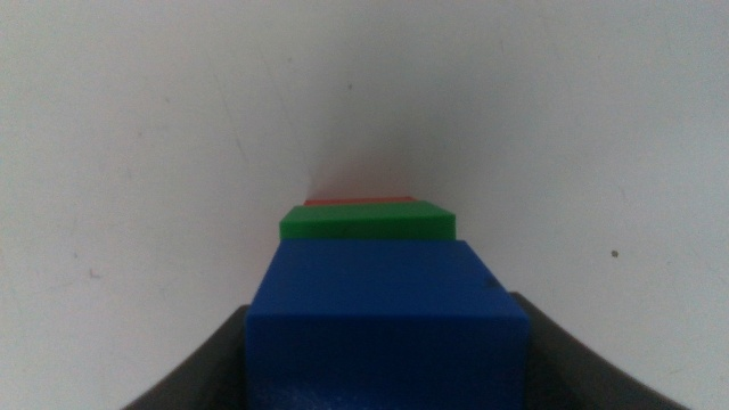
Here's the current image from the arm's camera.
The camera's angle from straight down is 5°.
